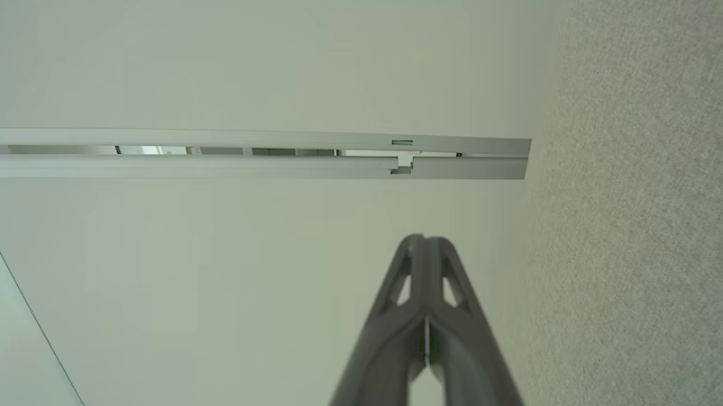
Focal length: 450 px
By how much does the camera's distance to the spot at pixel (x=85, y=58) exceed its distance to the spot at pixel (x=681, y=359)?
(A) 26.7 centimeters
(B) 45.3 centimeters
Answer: B
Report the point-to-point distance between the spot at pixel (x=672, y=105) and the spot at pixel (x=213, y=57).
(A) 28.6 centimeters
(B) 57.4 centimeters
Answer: B
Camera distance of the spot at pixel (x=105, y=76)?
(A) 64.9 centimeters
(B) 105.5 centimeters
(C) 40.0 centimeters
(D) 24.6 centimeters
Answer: A
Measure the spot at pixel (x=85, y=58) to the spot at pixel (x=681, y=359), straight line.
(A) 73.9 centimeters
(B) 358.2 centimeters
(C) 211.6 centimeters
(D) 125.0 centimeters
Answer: A
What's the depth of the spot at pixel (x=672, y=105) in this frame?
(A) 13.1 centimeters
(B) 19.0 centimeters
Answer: B
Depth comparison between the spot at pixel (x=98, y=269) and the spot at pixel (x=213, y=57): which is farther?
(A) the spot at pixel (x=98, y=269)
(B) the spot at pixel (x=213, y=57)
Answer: A
